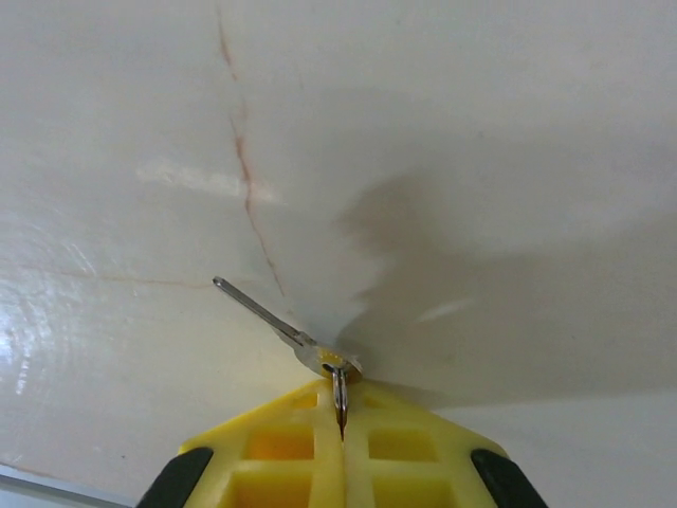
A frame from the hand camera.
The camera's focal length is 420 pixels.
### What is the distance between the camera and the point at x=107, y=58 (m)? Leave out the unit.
0.066

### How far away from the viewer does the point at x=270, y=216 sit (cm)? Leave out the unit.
7.6

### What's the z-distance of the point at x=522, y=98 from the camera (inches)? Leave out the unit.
2.4

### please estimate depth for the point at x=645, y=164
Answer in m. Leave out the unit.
0.062

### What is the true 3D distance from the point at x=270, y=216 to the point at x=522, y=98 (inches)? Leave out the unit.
1.8

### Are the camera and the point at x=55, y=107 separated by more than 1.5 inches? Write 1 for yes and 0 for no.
1

